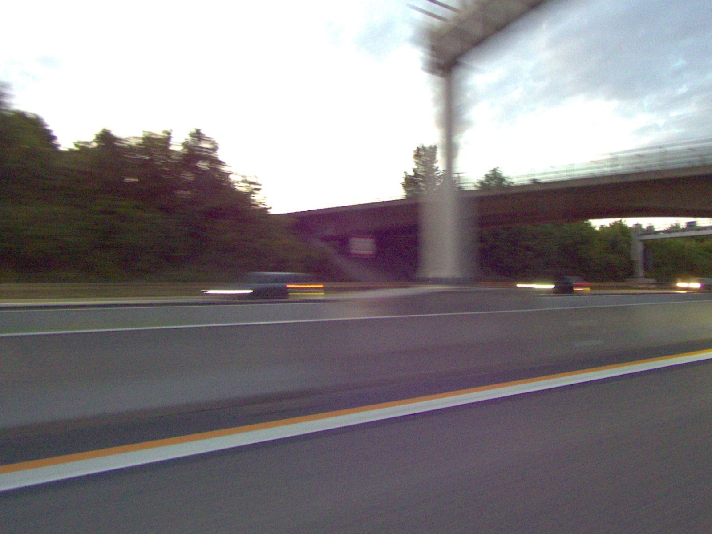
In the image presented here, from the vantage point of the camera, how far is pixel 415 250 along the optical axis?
4671 centimetres

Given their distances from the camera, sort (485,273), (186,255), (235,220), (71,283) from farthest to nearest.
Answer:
1. (485,273)
2. (235,220)
3. (186,255)
4. (71,283)

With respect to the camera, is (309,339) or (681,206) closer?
(309,339)

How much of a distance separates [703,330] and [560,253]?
41.8 meters

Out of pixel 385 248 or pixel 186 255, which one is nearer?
pixel 186 255

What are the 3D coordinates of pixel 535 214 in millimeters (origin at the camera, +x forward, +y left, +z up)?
(37615, -15583, 4380)

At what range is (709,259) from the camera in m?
64.4

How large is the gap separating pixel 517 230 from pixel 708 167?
25.8 metres

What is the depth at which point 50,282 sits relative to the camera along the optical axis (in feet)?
90.7

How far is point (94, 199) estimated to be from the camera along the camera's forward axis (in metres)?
32.0

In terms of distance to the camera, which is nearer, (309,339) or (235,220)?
(309,339)

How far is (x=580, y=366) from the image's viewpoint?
22.1 ft

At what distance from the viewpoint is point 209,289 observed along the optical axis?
101 feet

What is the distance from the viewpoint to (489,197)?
104 ft

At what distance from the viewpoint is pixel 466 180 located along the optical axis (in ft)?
30.3

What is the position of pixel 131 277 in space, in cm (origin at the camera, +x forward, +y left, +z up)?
(3001, 1509, -67)

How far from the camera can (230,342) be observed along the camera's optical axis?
4.87 metres

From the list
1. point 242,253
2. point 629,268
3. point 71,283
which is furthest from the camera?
point 629,268

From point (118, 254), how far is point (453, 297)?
1132 inches

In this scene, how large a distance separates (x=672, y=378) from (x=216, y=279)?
2998 centimetres

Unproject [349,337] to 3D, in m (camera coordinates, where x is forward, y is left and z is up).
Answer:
(5.62, 0.08, -0.88)

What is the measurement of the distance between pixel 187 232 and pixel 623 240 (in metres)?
53.6

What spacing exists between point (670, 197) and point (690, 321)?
2013 centimetres
